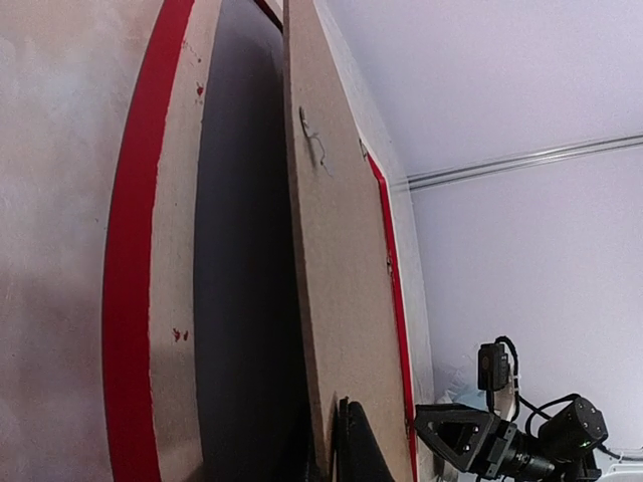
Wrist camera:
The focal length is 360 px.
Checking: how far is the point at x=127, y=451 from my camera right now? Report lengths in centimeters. 7.0
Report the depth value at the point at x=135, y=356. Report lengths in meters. 0.079
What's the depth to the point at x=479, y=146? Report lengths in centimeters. 79.6
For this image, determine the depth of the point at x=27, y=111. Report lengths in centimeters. 6.2
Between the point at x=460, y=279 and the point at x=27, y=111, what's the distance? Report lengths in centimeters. 87.1
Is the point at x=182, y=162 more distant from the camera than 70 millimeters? Yes
